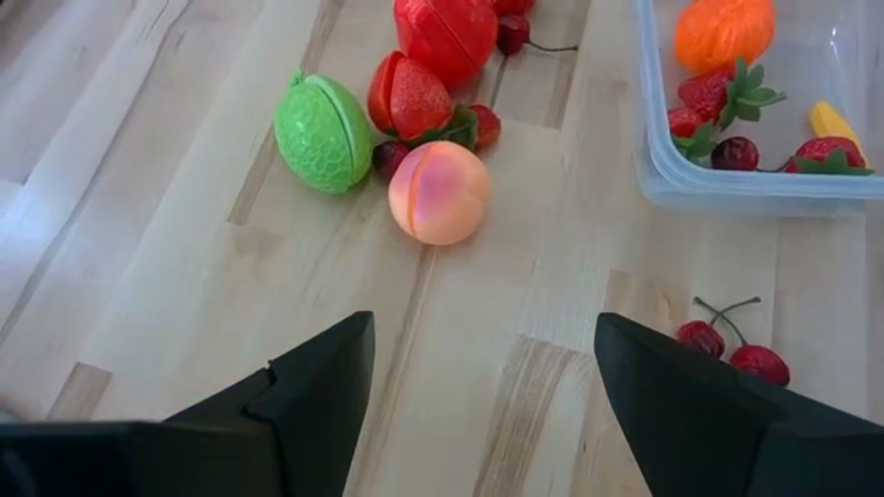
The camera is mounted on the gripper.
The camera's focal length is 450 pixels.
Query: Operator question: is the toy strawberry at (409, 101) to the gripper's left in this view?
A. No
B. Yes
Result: B. Yes
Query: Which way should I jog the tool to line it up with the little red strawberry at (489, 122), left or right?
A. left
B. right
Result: B. right
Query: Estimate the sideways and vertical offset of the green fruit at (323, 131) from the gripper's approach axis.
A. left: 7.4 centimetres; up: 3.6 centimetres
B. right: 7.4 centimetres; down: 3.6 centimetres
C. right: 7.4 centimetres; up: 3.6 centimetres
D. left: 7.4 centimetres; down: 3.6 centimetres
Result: A. left: 7.4 centimetres; up: 3.6 centimetres
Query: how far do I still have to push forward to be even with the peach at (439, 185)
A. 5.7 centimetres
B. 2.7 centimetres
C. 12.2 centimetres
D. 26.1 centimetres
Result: C. 12.2 centimetres
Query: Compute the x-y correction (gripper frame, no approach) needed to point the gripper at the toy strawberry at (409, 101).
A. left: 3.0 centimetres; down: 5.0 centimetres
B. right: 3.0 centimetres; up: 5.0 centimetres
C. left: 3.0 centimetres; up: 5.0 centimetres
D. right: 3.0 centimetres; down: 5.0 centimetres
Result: C. left: 3.0 centimetres; up: 5.0 centimetres
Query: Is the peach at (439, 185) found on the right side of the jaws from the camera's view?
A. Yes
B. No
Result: B. No
